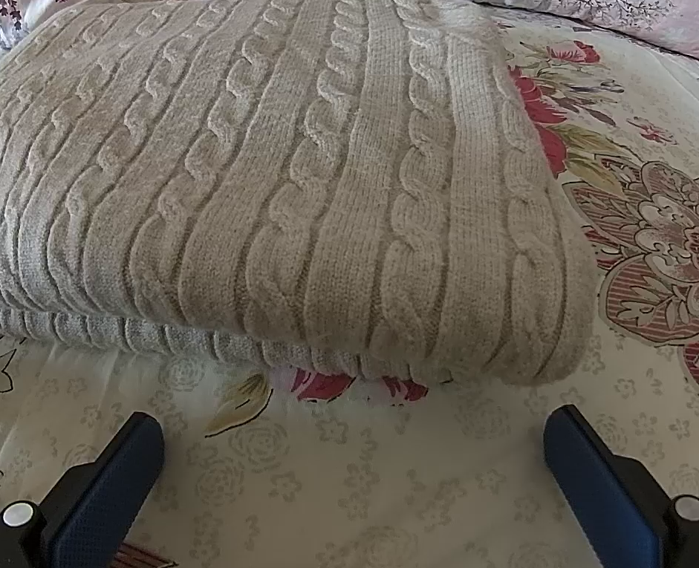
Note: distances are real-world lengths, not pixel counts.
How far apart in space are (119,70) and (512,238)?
0.14 meters

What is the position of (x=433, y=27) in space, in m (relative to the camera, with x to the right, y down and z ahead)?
(0.033, -0.102, 0.159)

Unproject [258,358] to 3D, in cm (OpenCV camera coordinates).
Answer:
(-2.4, 2.0, 11.9)

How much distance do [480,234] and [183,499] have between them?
95mm

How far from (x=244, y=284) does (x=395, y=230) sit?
3.4 cm

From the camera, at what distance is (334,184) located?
10.6 centimetres

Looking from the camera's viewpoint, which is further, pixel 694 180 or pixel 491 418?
pixel 694 180

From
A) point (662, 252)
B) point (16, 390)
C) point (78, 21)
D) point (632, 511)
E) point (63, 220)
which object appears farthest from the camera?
point (78, 21)

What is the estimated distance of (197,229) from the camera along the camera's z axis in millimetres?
96

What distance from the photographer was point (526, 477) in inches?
3.89

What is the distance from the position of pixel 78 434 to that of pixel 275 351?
64 mm

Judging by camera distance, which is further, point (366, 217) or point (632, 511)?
point (366, 217)

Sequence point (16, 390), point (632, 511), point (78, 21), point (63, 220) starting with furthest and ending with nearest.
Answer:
point (78, 21) → point (16, 390) → point (63, 220) → point (632, 511)

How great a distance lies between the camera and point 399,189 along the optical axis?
105 mm

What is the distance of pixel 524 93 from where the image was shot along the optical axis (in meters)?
0.22

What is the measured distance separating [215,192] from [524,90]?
0.19m

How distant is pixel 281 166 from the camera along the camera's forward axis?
11.0 centimetres

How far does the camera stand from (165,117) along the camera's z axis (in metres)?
0.12

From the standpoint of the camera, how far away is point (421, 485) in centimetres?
10.0

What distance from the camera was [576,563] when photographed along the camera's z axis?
0.08 metres

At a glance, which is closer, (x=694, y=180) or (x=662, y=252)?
(x=662, y=252)

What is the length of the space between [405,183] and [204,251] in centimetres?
4.8

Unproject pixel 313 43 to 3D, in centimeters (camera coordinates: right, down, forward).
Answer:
(-1.3, -8.5, 14.6)
